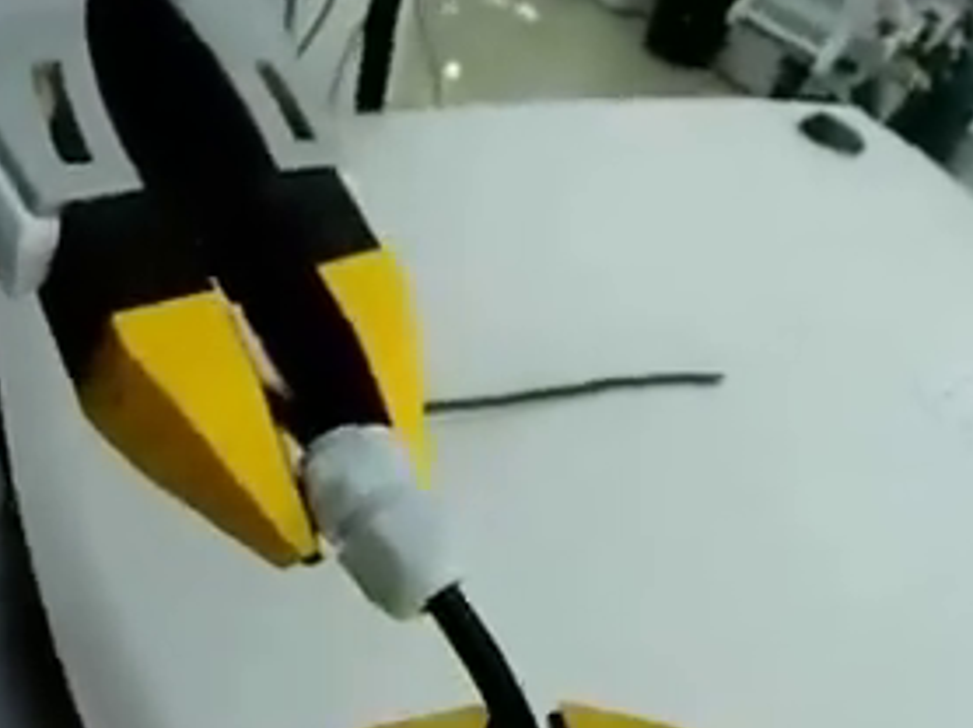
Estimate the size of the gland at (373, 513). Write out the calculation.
True size ~ 3.2 cm
Edges: (333, 433), (422, 611)
Apparent size = sqrt((422 - 333)**2 + (611 - 433)**2) = 199 px
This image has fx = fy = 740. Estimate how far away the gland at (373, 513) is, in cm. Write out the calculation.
Distance = focal length * true size / apparent size = 740 * 3.2 / 199 = 11.9 cm
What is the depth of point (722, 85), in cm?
321.9
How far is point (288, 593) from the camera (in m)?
0.287
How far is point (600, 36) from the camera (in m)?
3.465
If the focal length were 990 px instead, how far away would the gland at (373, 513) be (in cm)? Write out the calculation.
Distance = focal length * true size / apparent size = 990 * 3.2 / 199 = 15.9 cm
